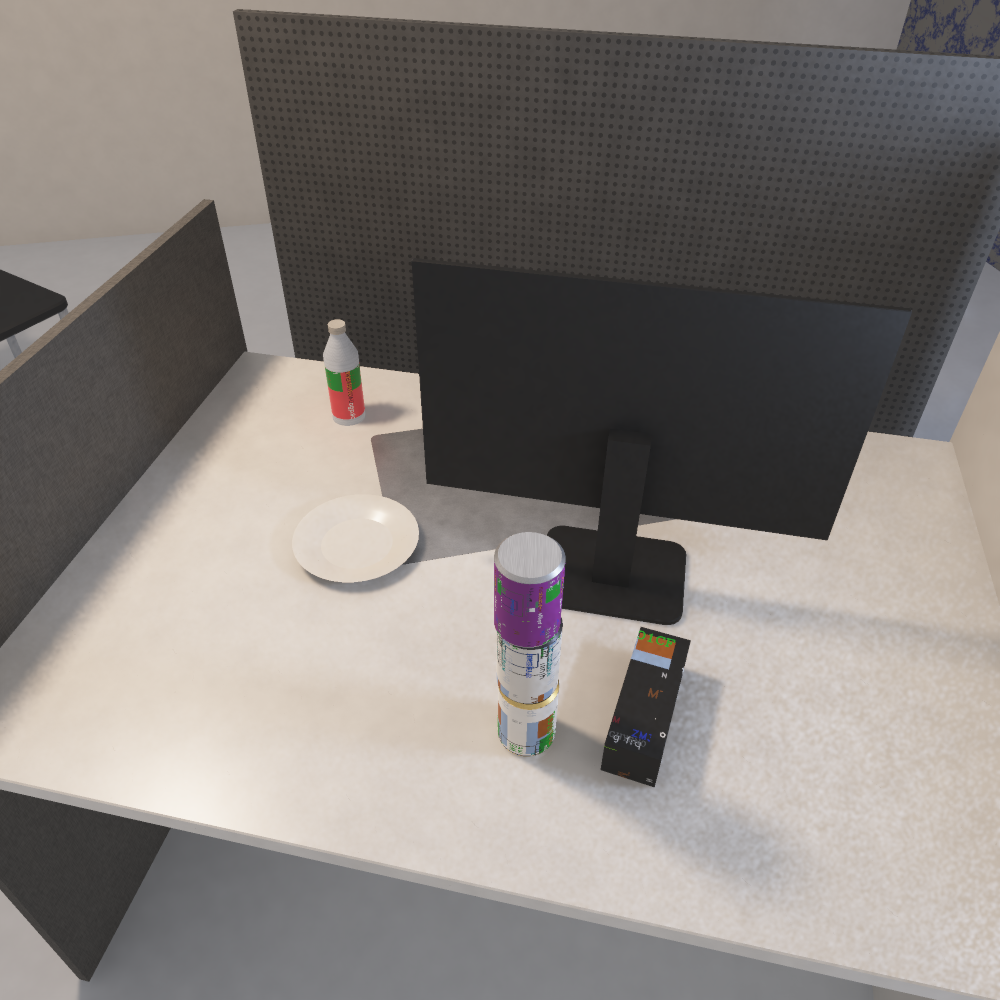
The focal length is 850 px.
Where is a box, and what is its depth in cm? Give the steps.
Location: (645, 707)
Edges: (626, 778), (662, 633)
Size in the image = sqrt((662 - 626)**2 + (778 - 633)**2) = 149 px
Physical size ~ 19.7 cm
Depth = focal length * physical size / size in the image = 850 * 19.7 / 149 = 112.4 cm
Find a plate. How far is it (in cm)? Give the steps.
Location: (355, 538)
Edges: (292, 538), (417, 538)
Size in the image = 417 - 292 = 125 px
Physical size ~ 19.6 cm
Depth = focal length * physical size / size in the image = 850 * 19.6 / 125 = 133.3 cm
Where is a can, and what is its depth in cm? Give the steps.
Location: (528, 589)
Edges: (530, 532), (530, 647)
Size in the image = 647 - 532 = 115 px
Physical size ~ 12.5 cm
Depth = focal length * physical size / size in the image = 850 * 12.5 / 115 = 92.4 cm
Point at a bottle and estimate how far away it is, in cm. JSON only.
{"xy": [343, 376], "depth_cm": 151.0}
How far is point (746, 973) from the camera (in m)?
1.561
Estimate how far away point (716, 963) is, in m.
1.574
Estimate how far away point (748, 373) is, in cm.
102.4
